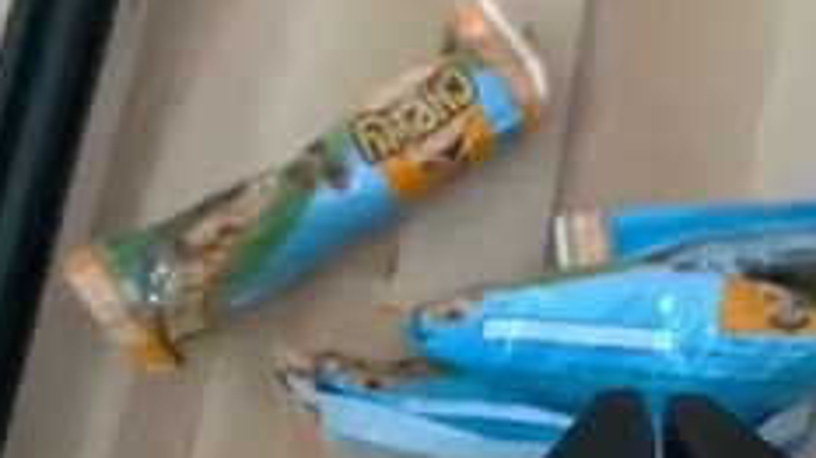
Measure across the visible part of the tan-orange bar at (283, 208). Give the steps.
Actual size ≈ 13.4 cm
Opposite edges: (98, 325), (536, 49)
Apparent size = √((536 - 98)² + (325 - 49)²) = 518 px
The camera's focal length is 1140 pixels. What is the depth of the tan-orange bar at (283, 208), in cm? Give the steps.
Distance from the camera = focal length × actual size / apparent size = 1140 × 13.4 / 518 = 29.5 cm
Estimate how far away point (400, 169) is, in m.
0.290
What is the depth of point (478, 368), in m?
0.270
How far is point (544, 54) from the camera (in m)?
0.311
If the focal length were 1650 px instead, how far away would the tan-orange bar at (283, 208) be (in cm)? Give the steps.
Distance from the camera = focal length × actual size / apparent size = 1650 × 13.4 / 518 = 42.7 cm
